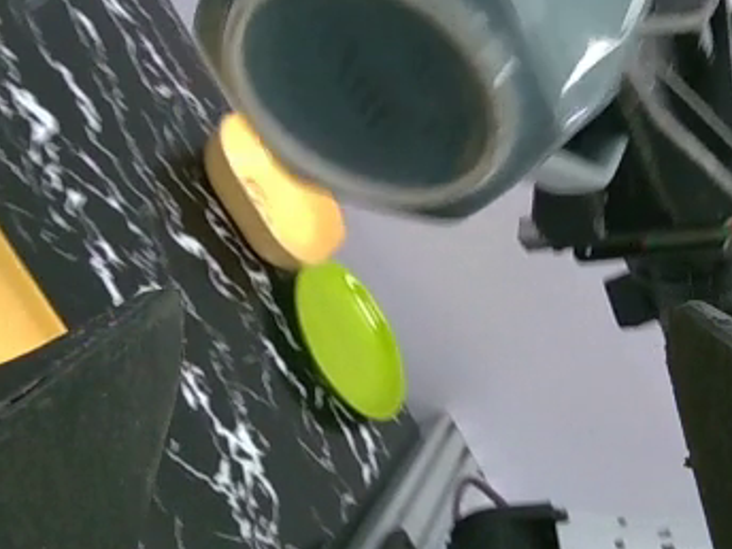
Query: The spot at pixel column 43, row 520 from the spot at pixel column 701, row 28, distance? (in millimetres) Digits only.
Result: 228
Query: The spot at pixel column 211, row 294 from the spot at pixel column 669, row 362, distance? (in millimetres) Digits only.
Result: 496
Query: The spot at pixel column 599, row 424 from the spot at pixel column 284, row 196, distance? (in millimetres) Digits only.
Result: 385
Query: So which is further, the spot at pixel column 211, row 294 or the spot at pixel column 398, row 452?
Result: spot at pixel column 398, row 452
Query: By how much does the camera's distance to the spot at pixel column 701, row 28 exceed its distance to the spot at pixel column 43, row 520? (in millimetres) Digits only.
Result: 145
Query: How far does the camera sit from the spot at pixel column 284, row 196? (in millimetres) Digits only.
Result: 756
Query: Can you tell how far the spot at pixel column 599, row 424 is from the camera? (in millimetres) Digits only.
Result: 826
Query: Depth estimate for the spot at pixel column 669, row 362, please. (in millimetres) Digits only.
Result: 147
